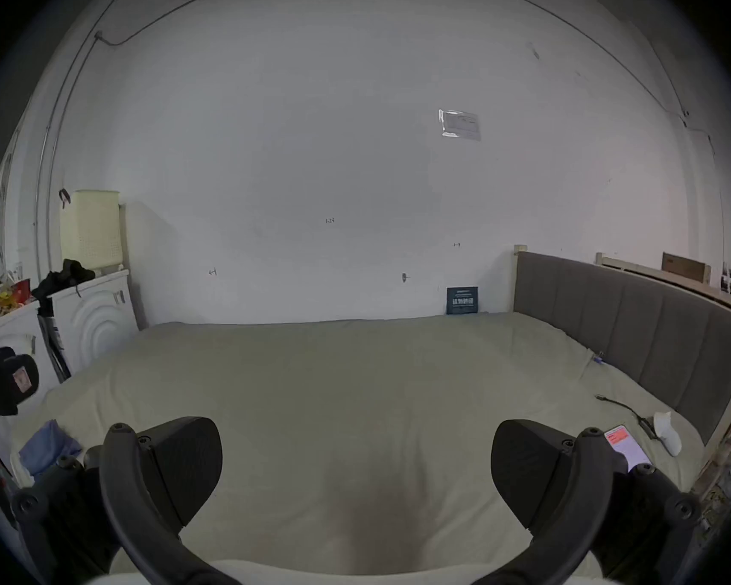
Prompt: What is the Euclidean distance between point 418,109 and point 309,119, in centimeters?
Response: 54.0

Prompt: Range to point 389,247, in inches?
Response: 44.5

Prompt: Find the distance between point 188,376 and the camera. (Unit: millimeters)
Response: 604

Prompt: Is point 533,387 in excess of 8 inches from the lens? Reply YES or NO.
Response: YES

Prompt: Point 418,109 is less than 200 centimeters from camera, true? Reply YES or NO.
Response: YES

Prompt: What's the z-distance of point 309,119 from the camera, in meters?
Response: 0.969

